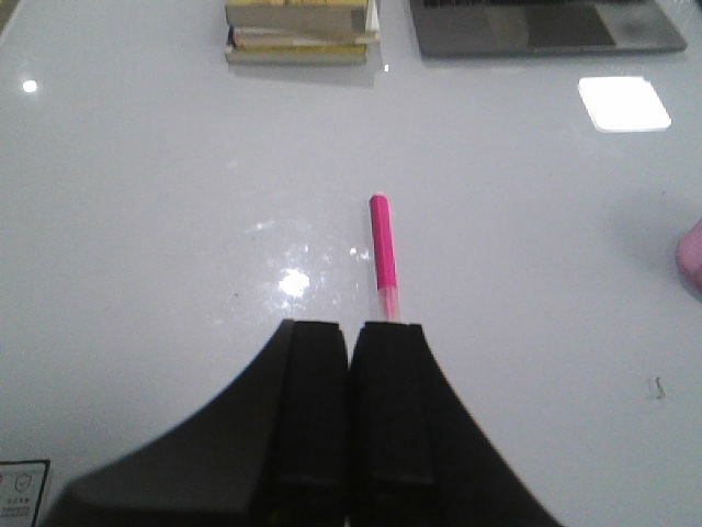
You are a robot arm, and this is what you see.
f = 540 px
In this image, the depth of the point at x=417, y=79 is roughly fifty-eight centimetres.
In terms of distance to the camera, between the magenta marker at x=381, y=240 and the point at x=422, y=492 the larger belongs to the magenta marker at x=381, y=240.
The point at x=321, y=434 has a depth from the camera of eight centimetres.
The point at x=663, y=361 has a depth from the camera of thirty-nine centimetres.
The camera depth at the point at x=419, y=20 is sixty-two centimetres.
In camera coordinates, the point at x=598, y=195 has a depth of forty-eight centimetres.
From the lens, the point at x=238, y=176 is about forty-nine centimetres away.
